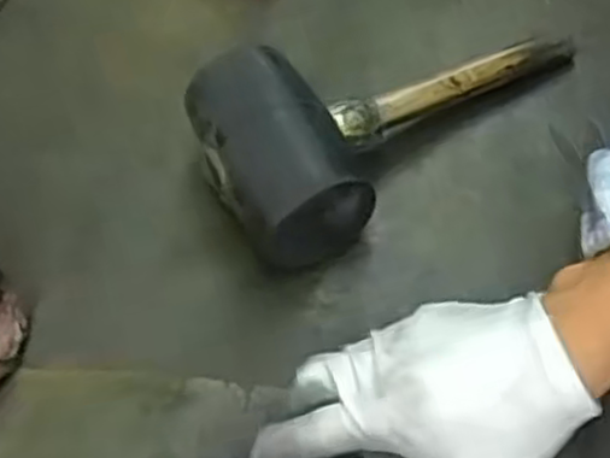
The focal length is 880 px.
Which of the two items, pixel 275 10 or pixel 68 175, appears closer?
pixel 68 175

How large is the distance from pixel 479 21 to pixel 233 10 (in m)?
0.168

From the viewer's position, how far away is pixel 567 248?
480 millimetres

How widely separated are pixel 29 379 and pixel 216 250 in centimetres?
11.7

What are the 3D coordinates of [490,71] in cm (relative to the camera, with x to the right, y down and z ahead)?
(11.1, -9.5, 51.7)

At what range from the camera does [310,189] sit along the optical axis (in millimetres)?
430

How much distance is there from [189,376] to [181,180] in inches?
4.95

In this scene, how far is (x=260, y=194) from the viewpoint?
1.465 ft

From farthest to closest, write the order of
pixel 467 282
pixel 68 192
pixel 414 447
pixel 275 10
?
pixel 275 10
pixel 68 192
pixel 467 282
pixel 414 447

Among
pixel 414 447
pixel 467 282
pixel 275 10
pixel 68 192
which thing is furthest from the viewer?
pixel 275 10

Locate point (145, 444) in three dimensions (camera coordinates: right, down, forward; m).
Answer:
(-0.078, 0.104, 0.454)

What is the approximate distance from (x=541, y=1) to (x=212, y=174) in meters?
0.263

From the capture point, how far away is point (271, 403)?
1.492 ft

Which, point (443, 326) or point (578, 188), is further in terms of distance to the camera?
point (578, 188)

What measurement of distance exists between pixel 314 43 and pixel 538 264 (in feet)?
0.686

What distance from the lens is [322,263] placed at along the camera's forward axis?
1.596 feet

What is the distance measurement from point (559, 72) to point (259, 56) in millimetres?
193

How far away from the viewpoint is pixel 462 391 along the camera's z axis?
35.4cm

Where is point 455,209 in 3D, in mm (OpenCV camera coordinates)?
(86, -12, 498)

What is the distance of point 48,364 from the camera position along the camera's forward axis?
1.569 feet

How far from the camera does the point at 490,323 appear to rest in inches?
14.75

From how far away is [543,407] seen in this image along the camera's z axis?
0.344m
